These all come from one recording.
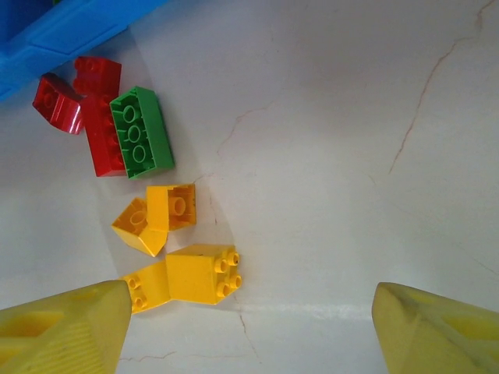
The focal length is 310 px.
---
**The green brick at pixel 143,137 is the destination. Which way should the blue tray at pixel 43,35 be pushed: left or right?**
Right

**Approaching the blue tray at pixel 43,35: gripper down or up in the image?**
Up

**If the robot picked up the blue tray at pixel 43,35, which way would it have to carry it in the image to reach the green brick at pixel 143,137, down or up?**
Down

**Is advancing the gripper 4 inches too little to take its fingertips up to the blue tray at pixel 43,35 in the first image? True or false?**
True

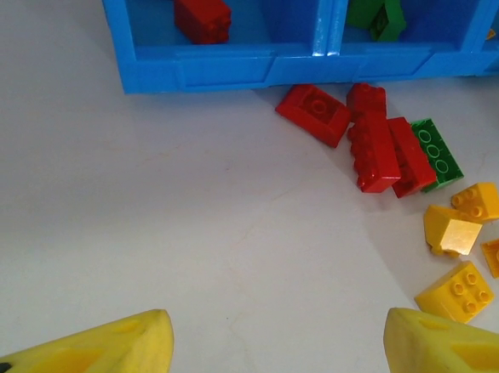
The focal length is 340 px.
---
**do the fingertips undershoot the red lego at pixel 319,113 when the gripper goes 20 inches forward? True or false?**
False

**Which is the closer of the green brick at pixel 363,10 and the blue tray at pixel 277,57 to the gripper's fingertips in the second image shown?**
The blue tray

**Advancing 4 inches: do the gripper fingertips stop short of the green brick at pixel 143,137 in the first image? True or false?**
True

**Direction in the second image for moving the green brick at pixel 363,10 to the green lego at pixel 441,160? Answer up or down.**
Down

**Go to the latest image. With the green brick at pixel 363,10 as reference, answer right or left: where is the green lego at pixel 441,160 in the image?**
Right

